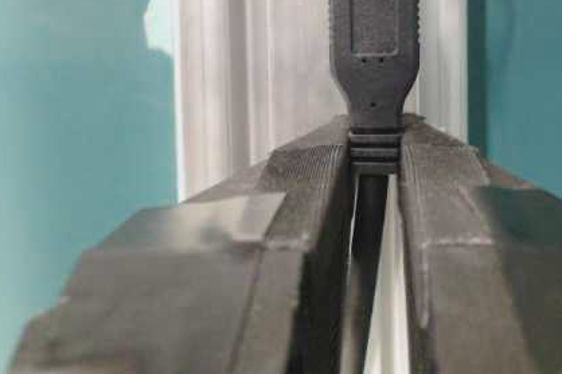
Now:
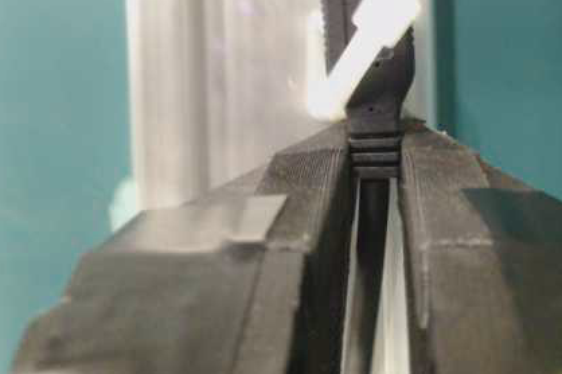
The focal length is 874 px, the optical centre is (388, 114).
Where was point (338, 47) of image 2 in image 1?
moved
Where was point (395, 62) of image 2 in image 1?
moved
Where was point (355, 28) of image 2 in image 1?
moved
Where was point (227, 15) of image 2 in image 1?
out of view
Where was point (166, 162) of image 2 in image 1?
out of view
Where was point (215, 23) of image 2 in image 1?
out of view
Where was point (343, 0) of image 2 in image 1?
moved
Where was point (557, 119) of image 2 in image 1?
out of view
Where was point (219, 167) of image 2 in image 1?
out of view
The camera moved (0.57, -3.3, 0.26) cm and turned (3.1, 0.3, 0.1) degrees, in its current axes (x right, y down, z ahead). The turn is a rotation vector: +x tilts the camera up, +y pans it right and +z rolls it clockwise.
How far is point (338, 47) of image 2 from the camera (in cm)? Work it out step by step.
In image 1: it moved, so can't triangulate
Depth by eye ≈ 14.2 cm
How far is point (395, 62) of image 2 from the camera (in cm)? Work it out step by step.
In image 1: it moved, so can't triangulate
Depth by eye ≈ 14.2 cm
